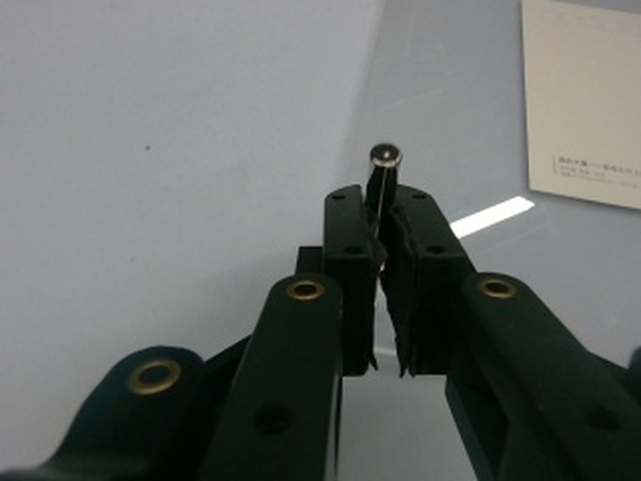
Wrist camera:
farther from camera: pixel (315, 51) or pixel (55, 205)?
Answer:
Pixel (315, 51)
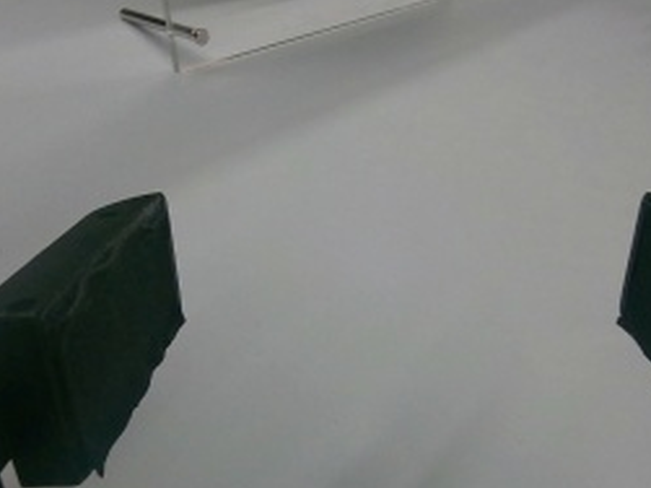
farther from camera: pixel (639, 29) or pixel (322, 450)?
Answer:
Pixel (639, 29)
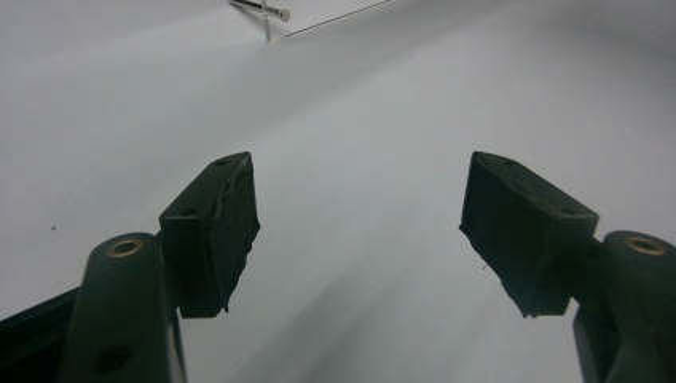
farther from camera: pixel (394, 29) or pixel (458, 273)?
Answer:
Pixel (394, 29)
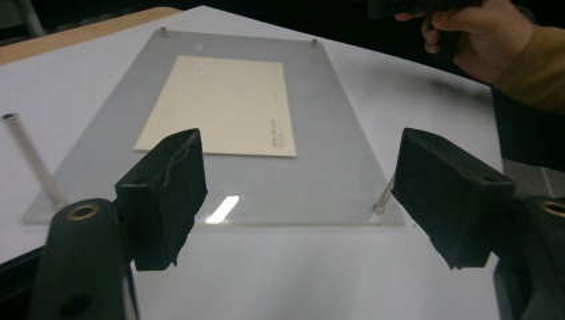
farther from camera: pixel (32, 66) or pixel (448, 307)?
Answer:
Pixel (32, 66)
